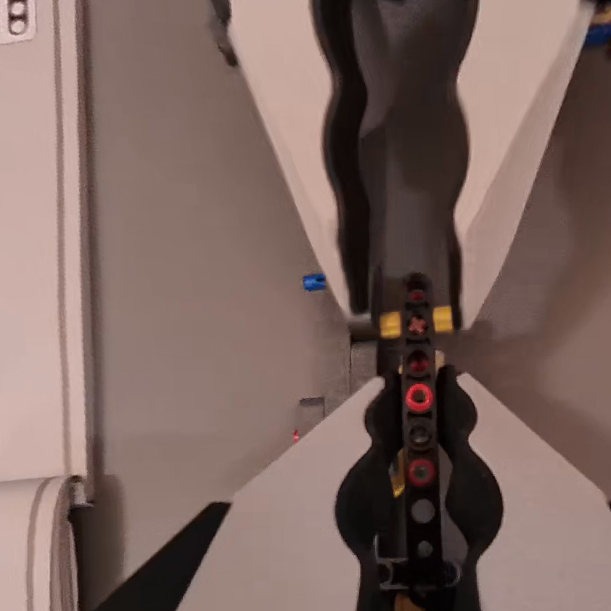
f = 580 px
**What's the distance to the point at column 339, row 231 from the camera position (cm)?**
roughly 14.0 cm

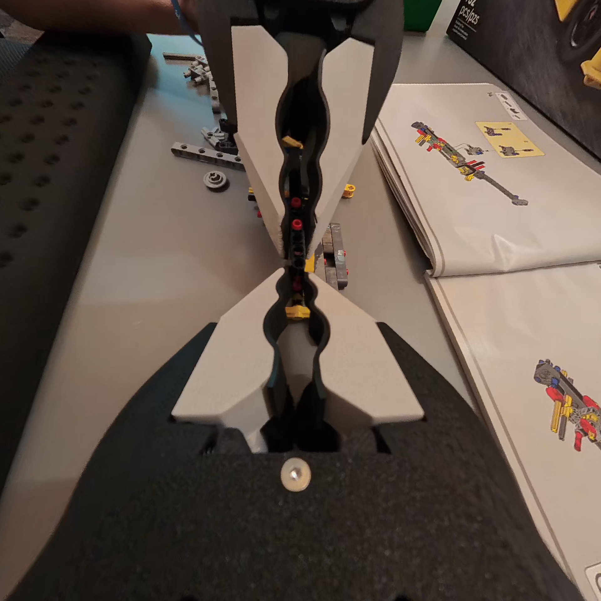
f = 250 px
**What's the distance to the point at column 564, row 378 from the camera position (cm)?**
roughly 16.2 cm

